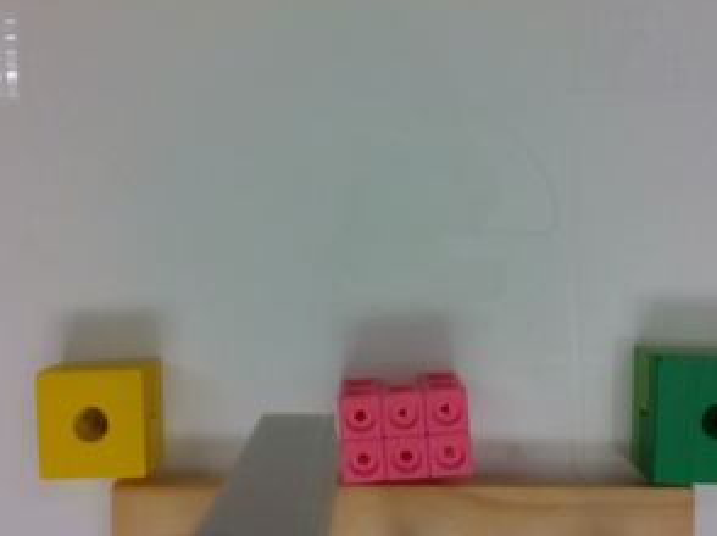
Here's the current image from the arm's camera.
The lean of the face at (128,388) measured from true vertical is 89°.
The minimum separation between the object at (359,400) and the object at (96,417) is 8.8 cm.
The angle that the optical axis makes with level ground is 86°.
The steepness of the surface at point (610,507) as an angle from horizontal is 4°.
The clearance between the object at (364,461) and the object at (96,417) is 8.8 cm.
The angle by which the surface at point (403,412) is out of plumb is 88°.
